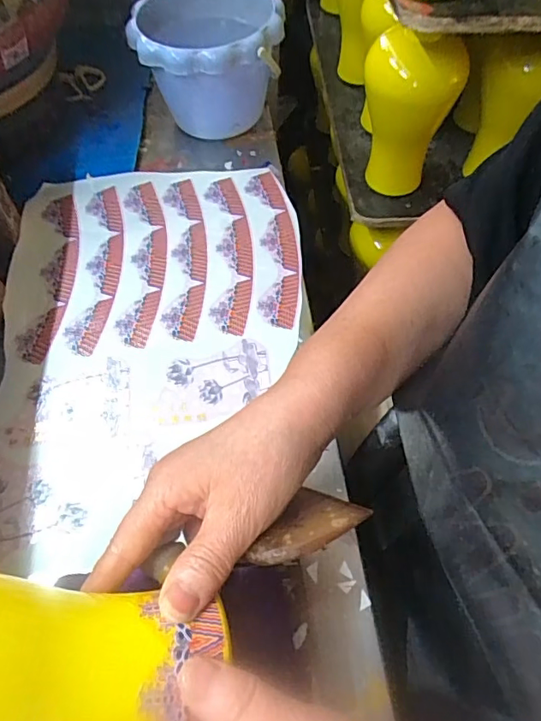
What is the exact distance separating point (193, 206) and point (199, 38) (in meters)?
0.23

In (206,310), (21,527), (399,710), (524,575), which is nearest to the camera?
(524,575)

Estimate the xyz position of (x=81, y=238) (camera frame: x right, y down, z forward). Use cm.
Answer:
(-19.0, -12.3, 51.6)

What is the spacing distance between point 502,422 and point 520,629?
90 mm

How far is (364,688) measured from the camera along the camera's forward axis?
1.016ft

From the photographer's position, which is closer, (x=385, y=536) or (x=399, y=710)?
(x=399, y=710)

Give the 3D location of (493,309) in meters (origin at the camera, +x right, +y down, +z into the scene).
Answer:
(0.101, -0.023, 0.234)

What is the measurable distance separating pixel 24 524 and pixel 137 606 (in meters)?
0.18

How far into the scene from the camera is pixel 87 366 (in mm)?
428

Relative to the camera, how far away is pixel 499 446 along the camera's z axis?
23.1cm

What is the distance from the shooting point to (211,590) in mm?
230

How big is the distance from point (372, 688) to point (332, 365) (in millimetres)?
199

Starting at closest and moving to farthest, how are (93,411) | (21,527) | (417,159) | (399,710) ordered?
(399,710) → (21,527) → (93,411) → (417,159)

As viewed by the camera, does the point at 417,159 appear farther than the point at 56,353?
Yes

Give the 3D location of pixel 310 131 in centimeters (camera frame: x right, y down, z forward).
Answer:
(8.8, -51.1, 114.6)

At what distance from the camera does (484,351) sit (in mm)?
237

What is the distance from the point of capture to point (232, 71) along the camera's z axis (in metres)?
0.49

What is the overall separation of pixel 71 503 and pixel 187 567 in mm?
173

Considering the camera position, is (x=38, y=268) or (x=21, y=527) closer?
(x=21, y=527)

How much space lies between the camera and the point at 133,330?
0.45 metres

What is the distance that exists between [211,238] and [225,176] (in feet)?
0.30

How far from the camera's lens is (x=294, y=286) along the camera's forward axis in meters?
0.47

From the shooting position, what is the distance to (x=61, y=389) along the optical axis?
418mm
